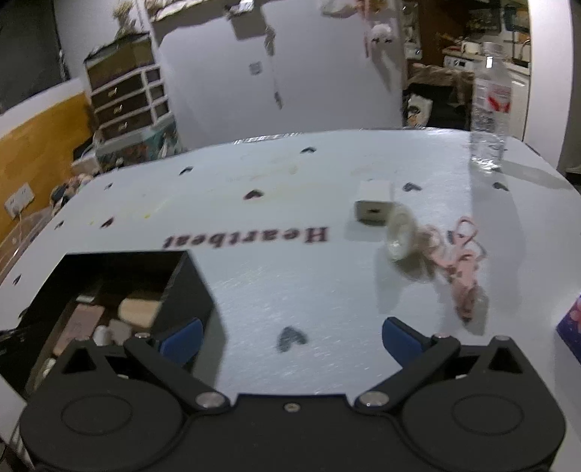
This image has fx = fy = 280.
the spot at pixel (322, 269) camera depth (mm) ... 277
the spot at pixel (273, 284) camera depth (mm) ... 273
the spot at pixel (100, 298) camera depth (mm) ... 262
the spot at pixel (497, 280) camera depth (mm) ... 222
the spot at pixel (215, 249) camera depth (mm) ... 330
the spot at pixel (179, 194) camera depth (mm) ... 468
